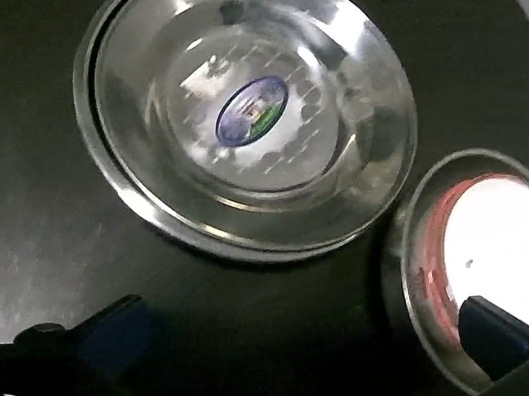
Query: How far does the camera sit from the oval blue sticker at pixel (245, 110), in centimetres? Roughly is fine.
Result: 23 cm.
